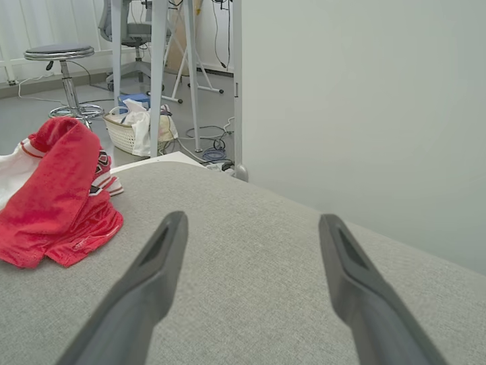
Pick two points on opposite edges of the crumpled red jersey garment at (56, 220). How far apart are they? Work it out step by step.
True size ~ 16.0 cm
Edges: (34, 267), (97, 136)
Size in pixels = sqrt((97 - 34)**2 + (267 - 136)**2) = 145 px
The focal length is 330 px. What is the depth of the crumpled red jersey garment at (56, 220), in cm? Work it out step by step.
Depth = focal length * true size / size in pixels = 330 * 16.0 / 145 = 36.4 cm
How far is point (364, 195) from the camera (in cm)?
66.9
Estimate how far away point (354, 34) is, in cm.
56.3
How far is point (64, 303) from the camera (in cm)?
32.2
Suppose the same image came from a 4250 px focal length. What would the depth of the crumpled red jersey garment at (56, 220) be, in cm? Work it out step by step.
Depth = focal length * true size / size in pixels = 4250 * 16.0 / 145 = 469.0 cm
